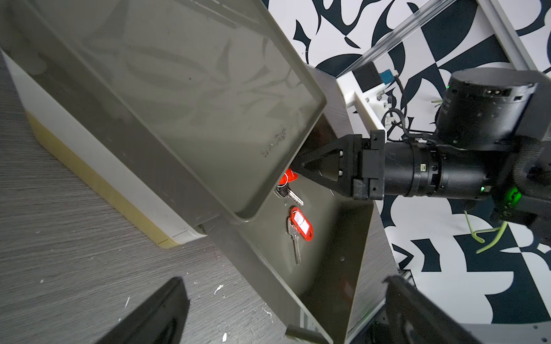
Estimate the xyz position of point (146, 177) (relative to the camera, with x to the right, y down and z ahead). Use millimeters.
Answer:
(-98, 4, 164)

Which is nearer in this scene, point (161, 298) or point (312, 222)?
point (161, 298)

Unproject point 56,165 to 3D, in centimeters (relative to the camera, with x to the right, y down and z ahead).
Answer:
(-25.3, -0.7, 25.4)

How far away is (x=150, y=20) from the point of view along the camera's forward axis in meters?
0.149

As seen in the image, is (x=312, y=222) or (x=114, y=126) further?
(x=312, y=222)

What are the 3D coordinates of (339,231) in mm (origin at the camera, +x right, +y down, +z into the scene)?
(94, 82, 307)

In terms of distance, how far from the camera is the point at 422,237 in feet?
2.278

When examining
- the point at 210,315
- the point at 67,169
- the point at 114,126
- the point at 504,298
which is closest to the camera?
the point at 114,126

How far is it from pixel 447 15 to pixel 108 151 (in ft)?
2.989

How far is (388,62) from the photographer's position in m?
0.760

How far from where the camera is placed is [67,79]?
0.426ft

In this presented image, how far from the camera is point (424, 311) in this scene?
0.224 ft

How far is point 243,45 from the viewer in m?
0.205

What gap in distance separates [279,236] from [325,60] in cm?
73.6

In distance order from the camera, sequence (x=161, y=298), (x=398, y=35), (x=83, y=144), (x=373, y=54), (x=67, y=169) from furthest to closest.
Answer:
(x=373, y=54)
(x=398, y=35)
(x=67, y=169)
(x=83, y=144)
(x=161, y=298)

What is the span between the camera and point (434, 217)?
664 millimetres

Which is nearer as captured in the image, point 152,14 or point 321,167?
point 152,14

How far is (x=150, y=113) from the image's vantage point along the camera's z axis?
133mm

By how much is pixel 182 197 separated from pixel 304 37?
0.675 meters

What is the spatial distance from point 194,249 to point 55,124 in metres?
0.207

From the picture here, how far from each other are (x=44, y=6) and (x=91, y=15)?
1.9 centimetres

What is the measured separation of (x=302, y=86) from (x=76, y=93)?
20.0cm

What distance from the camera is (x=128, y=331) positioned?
0.220ft
